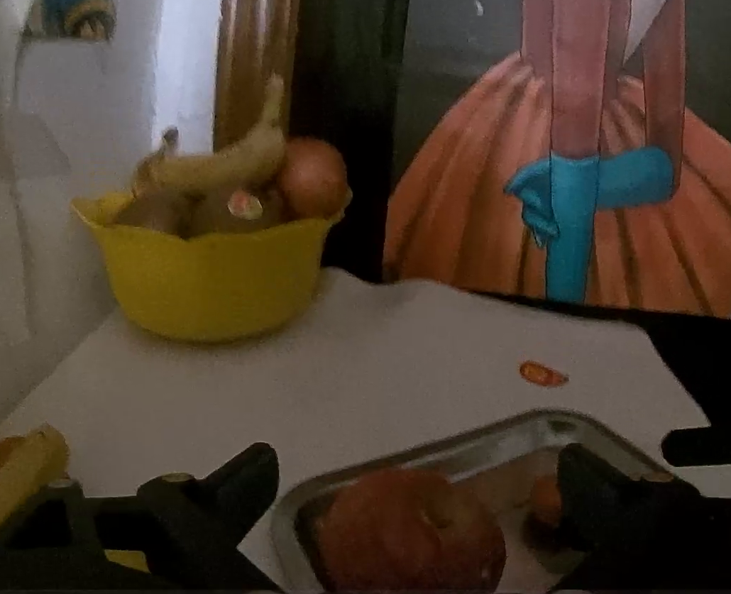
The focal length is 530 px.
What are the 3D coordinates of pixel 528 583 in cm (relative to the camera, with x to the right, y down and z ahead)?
(7.2, 13.0, 20.9)

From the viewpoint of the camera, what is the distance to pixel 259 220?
34.5cm

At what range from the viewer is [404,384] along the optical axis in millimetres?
369

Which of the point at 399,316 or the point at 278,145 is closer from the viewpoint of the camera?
the point at 278,145

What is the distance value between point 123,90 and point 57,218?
0.482 feet

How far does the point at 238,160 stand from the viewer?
36.3 centimetres

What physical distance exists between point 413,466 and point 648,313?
654 mm

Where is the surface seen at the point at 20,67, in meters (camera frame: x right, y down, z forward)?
(-0.236, -0.156, 0.278)

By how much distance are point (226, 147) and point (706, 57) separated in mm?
669

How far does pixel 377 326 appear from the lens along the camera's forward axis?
446 mm

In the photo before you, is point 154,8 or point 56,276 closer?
point 56,276

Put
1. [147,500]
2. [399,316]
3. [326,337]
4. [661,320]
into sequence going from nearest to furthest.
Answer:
[147,500]
[326,337]
[399,316]
[661,320]

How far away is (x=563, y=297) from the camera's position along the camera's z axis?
2.510 ft

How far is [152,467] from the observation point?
0.879ft

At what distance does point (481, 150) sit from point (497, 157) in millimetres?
25

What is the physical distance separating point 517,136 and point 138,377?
56.8 centimetres

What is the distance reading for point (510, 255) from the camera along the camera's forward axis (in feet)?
2.463

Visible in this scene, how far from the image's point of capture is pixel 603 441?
0.286 metres

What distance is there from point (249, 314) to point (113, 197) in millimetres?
177

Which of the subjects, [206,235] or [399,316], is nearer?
[206,235]

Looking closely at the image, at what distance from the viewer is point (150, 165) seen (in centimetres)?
45.5

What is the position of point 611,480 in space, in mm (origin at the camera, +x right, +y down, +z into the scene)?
(53, 39, 101)

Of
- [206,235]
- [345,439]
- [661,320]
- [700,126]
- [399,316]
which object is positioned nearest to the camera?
[345,439]
